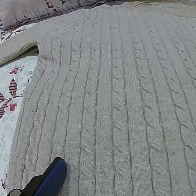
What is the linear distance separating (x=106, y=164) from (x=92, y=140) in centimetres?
2.3

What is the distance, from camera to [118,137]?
4.75 inches

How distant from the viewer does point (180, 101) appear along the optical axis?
0.131 m

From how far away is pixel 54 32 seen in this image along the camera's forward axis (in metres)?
0.263

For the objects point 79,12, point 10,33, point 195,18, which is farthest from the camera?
point 10,33

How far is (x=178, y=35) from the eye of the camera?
207 millimetres

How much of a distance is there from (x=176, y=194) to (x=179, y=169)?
19 mm

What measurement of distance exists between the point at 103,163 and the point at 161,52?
147 millimetres

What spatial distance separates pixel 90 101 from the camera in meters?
0.149

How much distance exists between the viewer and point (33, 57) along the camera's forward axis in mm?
239

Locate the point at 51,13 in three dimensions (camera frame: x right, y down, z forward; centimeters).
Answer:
(-13.3, -21.9, 37.1)

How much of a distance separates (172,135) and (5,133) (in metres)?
0.165

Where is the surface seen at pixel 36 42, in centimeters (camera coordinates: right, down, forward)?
(-9.8, -8.6, 22.8)

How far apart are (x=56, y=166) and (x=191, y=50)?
0.659 ft

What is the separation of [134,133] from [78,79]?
0.084m

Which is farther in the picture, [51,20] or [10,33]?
[10,33]

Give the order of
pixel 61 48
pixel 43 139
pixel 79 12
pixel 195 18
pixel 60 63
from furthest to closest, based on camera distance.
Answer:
pixel 79 12 > pixel 195 18 > pixel 61 48 > pixel 60 63 > pixel 43 139

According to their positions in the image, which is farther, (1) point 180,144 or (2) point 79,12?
(2) point 79,12

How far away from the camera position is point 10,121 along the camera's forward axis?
0.161 meters

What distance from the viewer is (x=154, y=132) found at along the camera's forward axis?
118 mm

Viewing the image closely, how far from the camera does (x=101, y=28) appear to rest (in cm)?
24.6

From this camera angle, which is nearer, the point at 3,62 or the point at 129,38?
the point at 129,38

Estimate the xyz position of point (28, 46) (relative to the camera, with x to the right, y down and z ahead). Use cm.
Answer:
(-11.3, -8.3, 23.3)
